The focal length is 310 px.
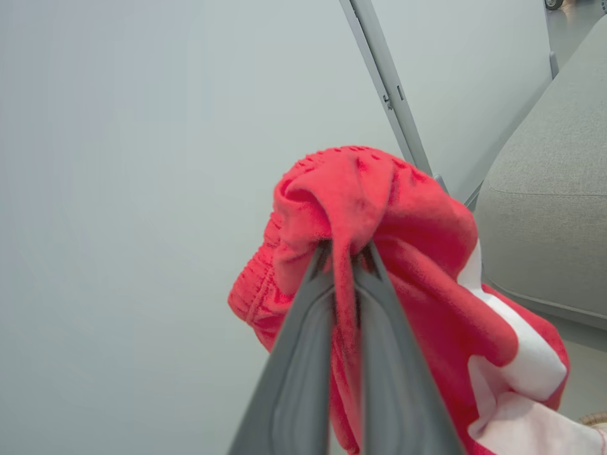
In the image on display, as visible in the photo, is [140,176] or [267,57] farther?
[267,57]

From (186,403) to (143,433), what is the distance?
2.51 inches

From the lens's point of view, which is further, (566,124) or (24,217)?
(566,124)

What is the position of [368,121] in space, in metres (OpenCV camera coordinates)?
(0.134, -0.221, 0.625)

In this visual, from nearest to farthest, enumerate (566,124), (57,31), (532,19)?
1. (57,31)
2. (566,124)
3. (532,19)

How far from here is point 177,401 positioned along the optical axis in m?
0.479

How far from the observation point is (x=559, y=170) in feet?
1.328

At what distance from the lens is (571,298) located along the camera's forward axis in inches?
17.32

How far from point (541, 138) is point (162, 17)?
594mm

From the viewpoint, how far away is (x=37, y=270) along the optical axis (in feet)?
1.201

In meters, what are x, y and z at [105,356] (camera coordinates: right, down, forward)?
(-0.252, 0.165, 0.420)

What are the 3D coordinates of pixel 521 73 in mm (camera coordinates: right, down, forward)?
(727, -517, 937)

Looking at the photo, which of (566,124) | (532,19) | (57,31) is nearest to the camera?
(57,31)

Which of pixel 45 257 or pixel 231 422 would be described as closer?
pixel 45 257

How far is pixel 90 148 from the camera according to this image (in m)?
0.377

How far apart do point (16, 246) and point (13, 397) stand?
0.176 metres

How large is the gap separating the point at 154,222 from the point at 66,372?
0.680ft

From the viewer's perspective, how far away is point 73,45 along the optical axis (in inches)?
13.81

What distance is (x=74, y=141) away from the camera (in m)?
0.367

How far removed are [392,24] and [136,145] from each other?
0.560m

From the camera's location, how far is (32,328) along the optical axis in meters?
0.371

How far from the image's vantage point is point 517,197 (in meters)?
0.445

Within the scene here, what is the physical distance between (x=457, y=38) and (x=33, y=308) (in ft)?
3.215
